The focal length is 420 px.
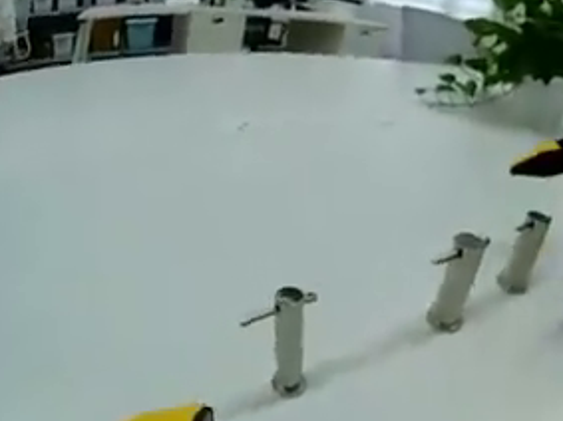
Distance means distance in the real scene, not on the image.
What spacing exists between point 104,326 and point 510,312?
283 mm

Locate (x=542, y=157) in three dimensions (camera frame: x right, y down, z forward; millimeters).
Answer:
(190, -42, 269)

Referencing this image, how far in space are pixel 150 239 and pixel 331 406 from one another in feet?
0.643

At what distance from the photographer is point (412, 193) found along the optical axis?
431mm

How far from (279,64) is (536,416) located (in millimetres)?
963

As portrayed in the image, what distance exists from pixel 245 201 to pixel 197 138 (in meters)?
0.170

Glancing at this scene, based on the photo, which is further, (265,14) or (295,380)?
(265,14)

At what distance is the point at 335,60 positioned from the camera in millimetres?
1152

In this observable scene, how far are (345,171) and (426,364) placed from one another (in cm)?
27.2

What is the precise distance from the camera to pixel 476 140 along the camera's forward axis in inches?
25.15

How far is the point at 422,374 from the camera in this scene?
223 mm

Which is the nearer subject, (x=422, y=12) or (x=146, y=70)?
(x=146, y=70)

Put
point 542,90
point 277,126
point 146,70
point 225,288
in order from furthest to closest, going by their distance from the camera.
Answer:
point 146,70 > point 542,90 > point 277,126 > point 225,288

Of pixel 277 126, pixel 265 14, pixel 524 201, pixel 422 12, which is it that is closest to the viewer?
pixel 524 201

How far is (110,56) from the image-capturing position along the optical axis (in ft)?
14.405

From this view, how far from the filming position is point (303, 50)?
368.3 centimetres

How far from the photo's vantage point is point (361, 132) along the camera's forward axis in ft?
1.947

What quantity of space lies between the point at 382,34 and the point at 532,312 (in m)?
3.360

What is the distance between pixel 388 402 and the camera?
0.207 m

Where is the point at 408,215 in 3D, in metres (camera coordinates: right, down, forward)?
(0.121, 0.005, 0.390)

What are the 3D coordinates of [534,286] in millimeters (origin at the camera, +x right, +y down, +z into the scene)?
(205, 64, 299)

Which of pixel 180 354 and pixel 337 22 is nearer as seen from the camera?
pixel 180 354

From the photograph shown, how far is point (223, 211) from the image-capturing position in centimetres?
37.2
